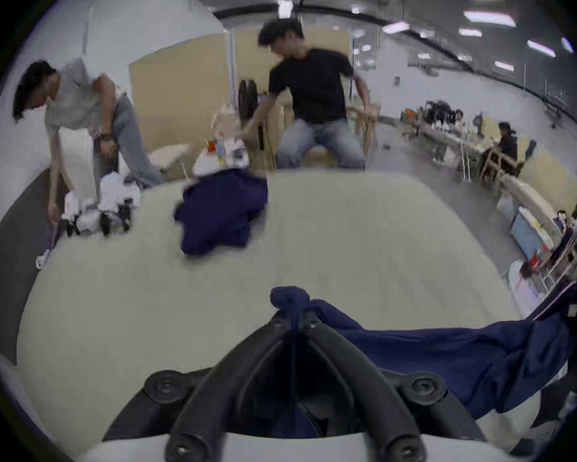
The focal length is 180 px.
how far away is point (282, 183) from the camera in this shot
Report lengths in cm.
About 65.8 cm
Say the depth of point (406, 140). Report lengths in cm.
About 332.3 cm
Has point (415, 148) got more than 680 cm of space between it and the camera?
No
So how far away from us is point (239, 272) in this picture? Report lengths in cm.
About 37.8 cm
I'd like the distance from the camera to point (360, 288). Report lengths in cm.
About 34.1 cm
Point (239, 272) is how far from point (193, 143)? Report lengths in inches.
About 64.9 in
